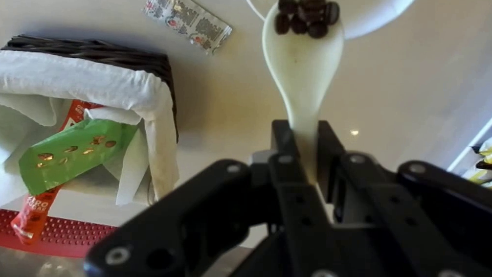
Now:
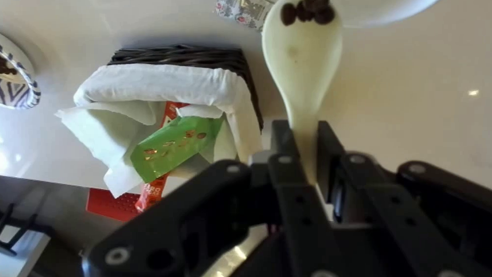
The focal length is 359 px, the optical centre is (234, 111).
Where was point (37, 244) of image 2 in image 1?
out of view
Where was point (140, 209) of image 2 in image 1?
[18, 227]
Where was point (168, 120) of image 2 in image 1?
[71, 123]
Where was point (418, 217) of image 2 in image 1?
on the gripper
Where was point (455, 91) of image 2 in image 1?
[363, 123]
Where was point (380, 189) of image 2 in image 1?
on the gripper
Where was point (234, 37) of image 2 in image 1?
[160, 41]
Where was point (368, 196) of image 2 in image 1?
on the gripper
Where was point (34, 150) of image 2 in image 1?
out of view
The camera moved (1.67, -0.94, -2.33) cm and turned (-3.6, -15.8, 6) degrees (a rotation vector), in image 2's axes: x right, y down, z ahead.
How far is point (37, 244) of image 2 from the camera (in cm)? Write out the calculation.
In image 1: out of view, so can't triangulate
Depth: about 373.6 cm
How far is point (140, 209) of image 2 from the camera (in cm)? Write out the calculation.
In image 1: (18, 227)
Lens distortion: small
Corrected for the turn = (18, 227) rotated by (3.6, 15.8, -6) degrees = (149, 206)
Disparity in x = 149 - 140 = 9 px, too small to triangulate
Depth: about 46.0 cm
